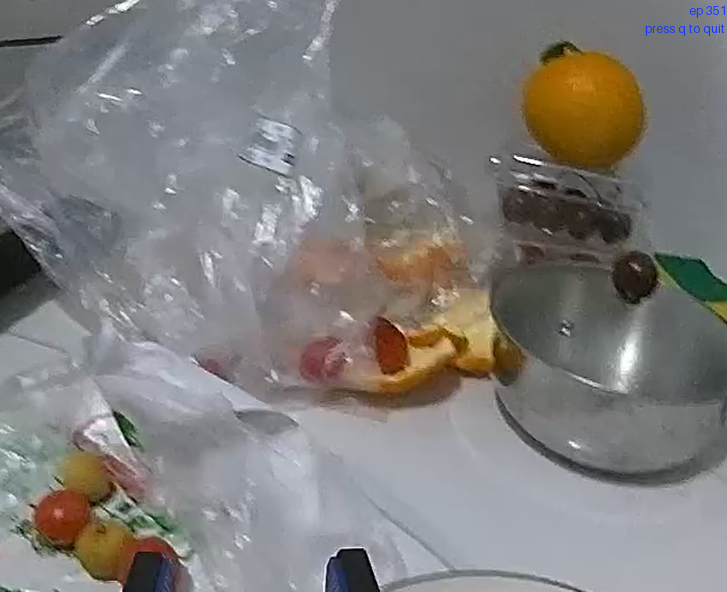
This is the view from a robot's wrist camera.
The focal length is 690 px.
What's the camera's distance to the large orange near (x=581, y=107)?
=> ~47.7 cm
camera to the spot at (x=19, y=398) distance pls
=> ~33.4 cm
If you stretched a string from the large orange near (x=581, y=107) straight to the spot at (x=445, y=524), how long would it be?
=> ~31.4 cm
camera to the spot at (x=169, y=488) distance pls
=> ~30.6 cm
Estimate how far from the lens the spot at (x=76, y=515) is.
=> ~28.8 cm
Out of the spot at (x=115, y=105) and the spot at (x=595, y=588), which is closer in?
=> The spot at (x=595, y=588)
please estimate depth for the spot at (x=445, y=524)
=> ~32.9 cm
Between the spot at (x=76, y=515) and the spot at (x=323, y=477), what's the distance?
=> ~12.6 cm
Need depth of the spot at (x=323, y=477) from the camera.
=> ~34.6 cm
